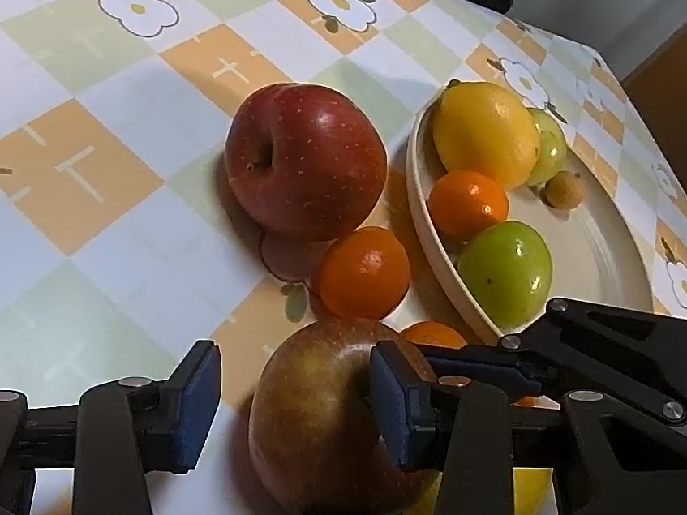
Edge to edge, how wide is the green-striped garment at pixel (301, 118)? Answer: Not in view
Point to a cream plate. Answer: (613, 249)
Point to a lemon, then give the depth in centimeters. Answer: (483, 135), 29.6 centimeters
